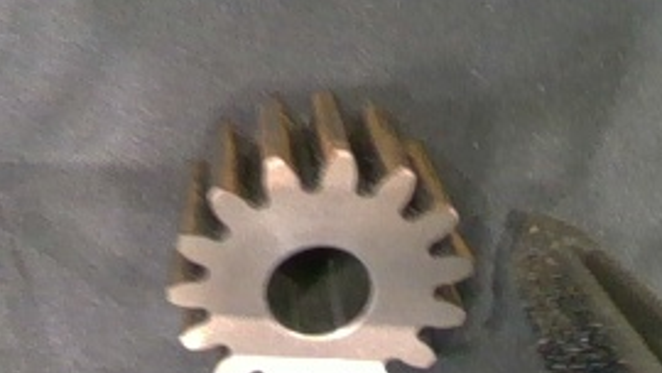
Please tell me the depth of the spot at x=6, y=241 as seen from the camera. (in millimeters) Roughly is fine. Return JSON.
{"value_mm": 131}

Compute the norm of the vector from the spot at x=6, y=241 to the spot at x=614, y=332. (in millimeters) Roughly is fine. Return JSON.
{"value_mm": 95}

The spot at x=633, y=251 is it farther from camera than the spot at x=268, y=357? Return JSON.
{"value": true}

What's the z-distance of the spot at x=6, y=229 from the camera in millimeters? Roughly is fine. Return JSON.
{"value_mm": 130}

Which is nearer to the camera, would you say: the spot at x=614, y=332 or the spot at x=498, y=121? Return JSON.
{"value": "spot at x=614, y=332"}

